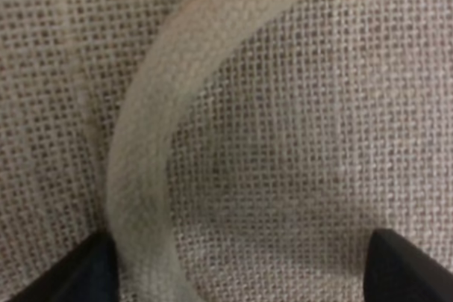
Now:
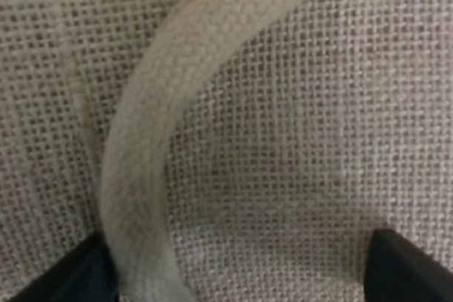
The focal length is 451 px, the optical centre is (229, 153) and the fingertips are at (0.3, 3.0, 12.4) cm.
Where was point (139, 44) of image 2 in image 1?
[141, 41]
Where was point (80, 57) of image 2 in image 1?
[84, 53]
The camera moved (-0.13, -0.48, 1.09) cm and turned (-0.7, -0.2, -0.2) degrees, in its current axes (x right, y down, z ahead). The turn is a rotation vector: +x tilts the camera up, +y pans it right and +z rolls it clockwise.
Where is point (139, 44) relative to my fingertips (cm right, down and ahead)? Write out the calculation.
Same point in image 1: (141, 41)
Lens distortion: small
Without the rotation = (141, 41) rotated by (0.7, 0.2, 0.2) degrees = (143, 35)
Shift in y = 35 - 44 = -9 px, too small to triangulate
Estimated depth ≈ 10.6 cm
Right of the camera = (x - centre x) · depth / focal length = (139 - 229) · 10.6 / 451 = -2.1 cm
Down from the camera = (y - centre y) · depth / focal length = (44 - 153) · 10.6 / 451 = -2.6 cm
Offset = (right, down, depth) - fingertips = (-2.1, -2.6, 10.6) - (0.3, 3.0, 12.4) = (-2.4, -5.6, -1.8) cm
Between the fingers? no
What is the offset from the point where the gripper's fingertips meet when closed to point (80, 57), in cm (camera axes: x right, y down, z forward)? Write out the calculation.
Same point in image 1: (84, 53)
Lens distortion: small
Without the rotation = (84, 53) rotated by (0.7, 0.2, 0.2) degrees = (86, 47)
Shift in y = 47 - 57 = -10 px
Pixels from centre = 47 - 153 = -106 px
Depth = (focal length · move down - pixels from centre · move ahead) / shift = (451 · (-0.48) - (-106) · 1.09) / (-10) = (-216.48 - (-115.54)) / (-10) = -100.94 / (-10) = 10.1 cm
Right of the camera = (x - centre x) · depth / focal length = (80 - 229) · 10.1 / 451 = -3.3 cm
Down from the camera = (y - centre y) · depth / focal length = (57 - 153) · 10.1 / 451 = -2.1 cm
Offset = (right, down, depth) - fingertips = (-3.3, -2.1, 10.1) - (0.3, 3.0, 12.4) = (-3.6, -5.1, -2.3) cm
Between the fingers? no
